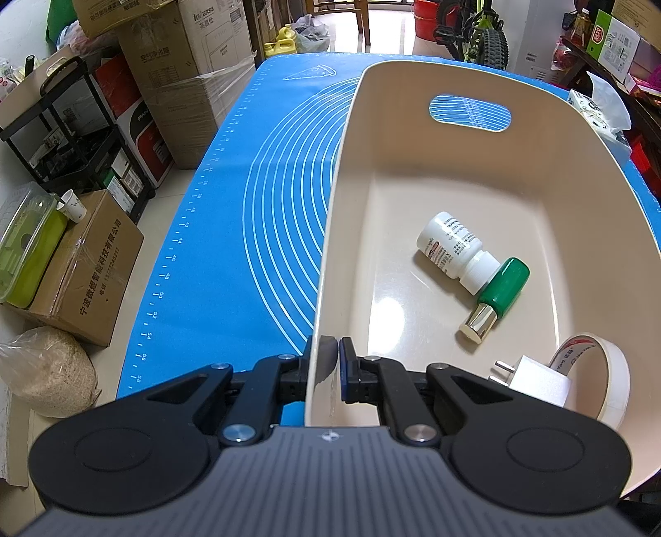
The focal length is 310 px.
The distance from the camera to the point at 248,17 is 851 mm.
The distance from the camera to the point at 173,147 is 948 mm.
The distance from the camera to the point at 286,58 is 490 mm.
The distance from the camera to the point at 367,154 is 241 mm.
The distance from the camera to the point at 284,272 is 255 mm.
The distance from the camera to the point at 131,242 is 814 mm.
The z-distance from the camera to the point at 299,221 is 281 mm.
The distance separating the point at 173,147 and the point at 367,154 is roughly 994 mm.
